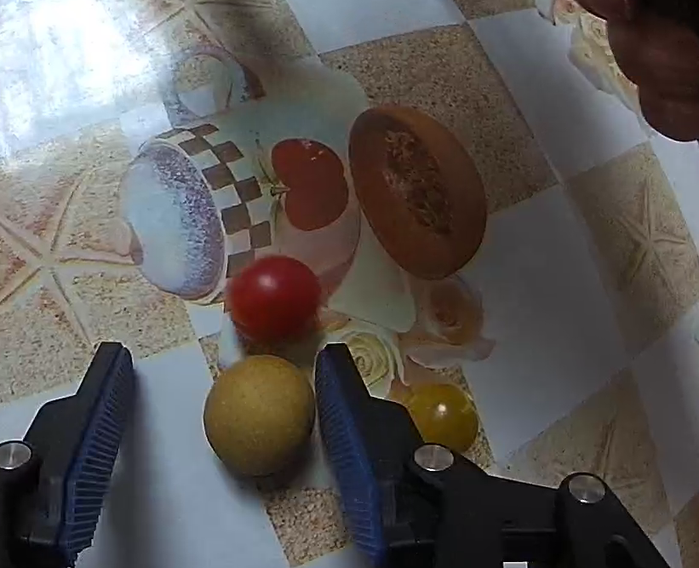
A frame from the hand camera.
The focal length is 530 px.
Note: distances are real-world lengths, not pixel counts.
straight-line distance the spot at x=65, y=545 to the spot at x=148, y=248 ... 8.3 cm
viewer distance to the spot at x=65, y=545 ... 6.1 cm
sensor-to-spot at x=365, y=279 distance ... 14.2 cm
